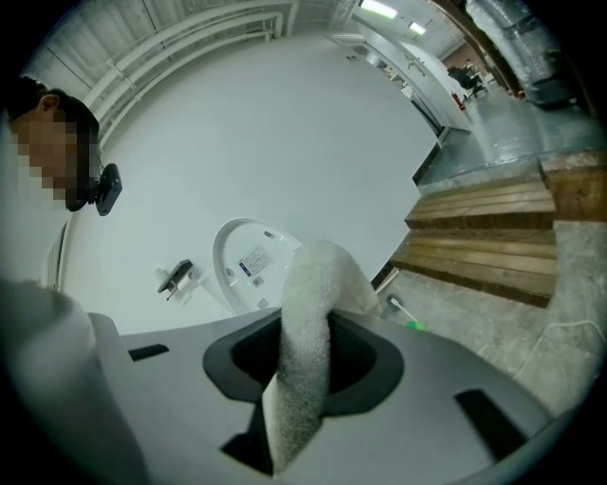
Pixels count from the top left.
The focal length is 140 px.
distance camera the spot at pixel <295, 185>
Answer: 860 millimeters
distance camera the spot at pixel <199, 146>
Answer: 731 millimeters
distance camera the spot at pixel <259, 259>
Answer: 663 millimeters
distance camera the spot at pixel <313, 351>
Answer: 68 millimeters
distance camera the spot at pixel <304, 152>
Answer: 863 millimeters
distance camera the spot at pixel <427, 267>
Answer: 682 millimeters
